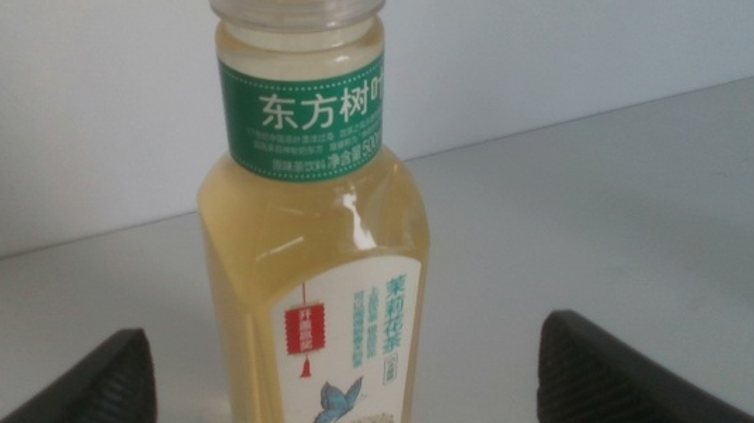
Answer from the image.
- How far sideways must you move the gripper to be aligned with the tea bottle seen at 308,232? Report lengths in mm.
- left 10 millimetres
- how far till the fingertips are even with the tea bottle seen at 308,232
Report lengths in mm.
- approximately 50 millimetres
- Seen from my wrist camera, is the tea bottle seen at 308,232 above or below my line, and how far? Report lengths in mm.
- up 6 millimetres
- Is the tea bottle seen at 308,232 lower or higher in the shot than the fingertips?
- higher
